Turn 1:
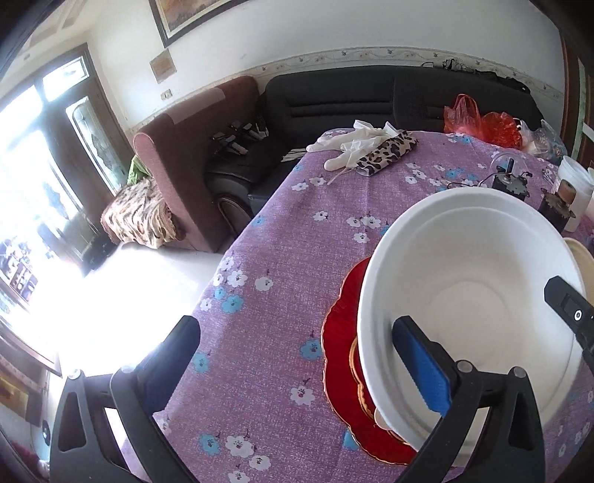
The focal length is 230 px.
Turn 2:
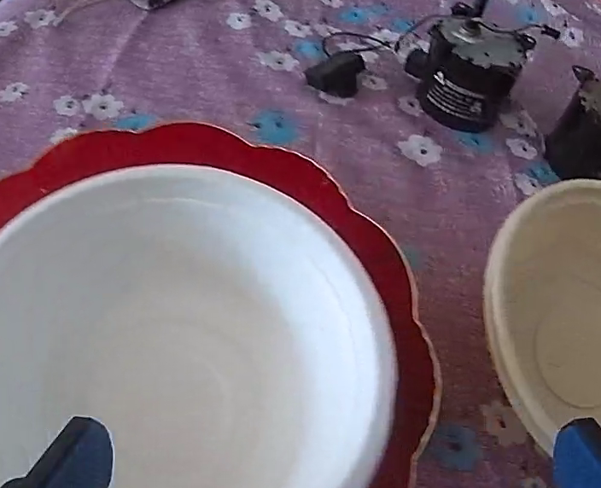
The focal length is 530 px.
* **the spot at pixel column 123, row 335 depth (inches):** 8
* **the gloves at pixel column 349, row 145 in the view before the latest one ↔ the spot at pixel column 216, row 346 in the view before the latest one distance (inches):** 16
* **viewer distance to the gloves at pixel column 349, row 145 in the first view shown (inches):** 16
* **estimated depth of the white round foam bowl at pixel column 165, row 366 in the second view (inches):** 8
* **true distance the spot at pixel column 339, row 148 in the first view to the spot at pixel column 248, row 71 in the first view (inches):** 60
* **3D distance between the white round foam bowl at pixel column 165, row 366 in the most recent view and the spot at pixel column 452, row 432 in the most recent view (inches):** 5
